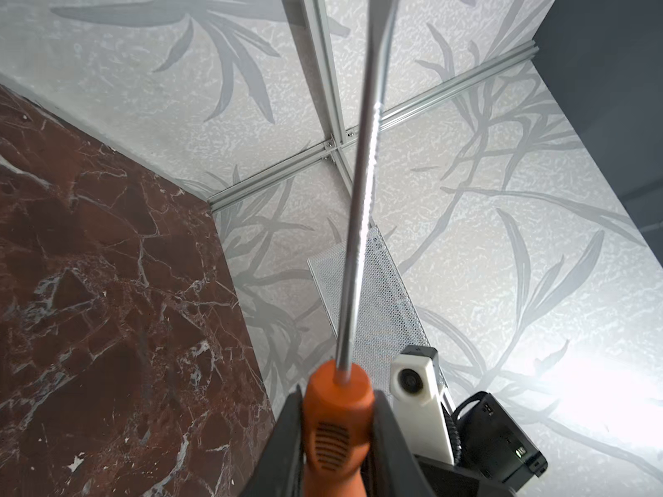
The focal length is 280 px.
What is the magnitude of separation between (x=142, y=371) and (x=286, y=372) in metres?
0.407

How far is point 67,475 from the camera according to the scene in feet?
0.810

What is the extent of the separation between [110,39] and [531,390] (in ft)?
3.194

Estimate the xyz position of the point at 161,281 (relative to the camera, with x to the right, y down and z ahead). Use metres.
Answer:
(-0.271, 0.050, 0.451)

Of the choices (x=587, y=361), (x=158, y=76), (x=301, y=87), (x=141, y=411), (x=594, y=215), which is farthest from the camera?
(x=594, y=215)

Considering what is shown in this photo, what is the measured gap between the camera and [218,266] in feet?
2.138

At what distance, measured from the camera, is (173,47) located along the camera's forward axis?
1.355 feet

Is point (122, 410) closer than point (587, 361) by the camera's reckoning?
Yes

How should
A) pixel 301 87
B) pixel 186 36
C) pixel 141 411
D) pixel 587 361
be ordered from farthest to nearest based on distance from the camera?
pixel 587 361
pixel 301 87
pixel 186 36
pixel 141 411

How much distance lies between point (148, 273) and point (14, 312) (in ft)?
0.575

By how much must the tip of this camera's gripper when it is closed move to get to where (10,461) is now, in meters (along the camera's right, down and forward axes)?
(-0.246, 0.101, 0.124)

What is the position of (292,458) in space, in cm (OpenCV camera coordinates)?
(-0.9, 4.7, 6.7)

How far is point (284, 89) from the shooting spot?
562 mm

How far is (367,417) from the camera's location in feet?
0.249

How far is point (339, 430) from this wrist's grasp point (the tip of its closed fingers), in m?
0.021

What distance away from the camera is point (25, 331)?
0.258 metres

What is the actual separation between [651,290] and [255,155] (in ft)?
3.206

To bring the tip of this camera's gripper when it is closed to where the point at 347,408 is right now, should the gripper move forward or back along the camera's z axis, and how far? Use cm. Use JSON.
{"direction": "back", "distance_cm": 2.1}

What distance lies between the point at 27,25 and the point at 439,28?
2.135ft

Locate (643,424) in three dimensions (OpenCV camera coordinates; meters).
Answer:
(0.675, 0.356, 0.589)

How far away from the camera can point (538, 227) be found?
682 millimetres

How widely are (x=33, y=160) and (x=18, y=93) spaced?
89 millimetres

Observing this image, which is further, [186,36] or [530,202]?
[530,202]

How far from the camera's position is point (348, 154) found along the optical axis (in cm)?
77.0

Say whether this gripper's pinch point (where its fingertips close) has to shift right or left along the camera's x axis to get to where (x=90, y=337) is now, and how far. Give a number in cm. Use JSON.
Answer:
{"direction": "left", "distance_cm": 26.6}

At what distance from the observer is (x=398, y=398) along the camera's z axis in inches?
9.09
